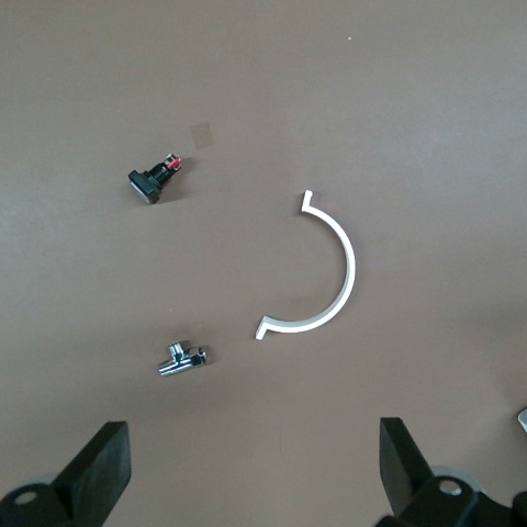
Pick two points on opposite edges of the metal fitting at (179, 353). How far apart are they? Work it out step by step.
Physical size ≈ 3.8 cm
Edges: (176, 342), (185, 371)
Size in pixels = sqrt((185 - 176)^2 + (371 - 342)^2) = 30 px
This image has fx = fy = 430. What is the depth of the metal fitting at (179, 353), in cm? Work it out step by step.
Depth = focal length * physical size / size in pixels = 430 * 3.8 / 30 = 54.5 cm
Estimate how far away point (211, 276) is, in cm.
54.6
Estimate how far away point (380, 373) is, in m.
0.557
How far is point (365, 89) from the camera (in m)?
0.525
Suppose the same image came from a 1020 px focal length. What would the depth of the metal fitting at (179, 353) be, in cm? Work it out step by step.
Depth = focal length * physical size / size in pixels = 1020 * 3.8 / 30 = 129.2 cm
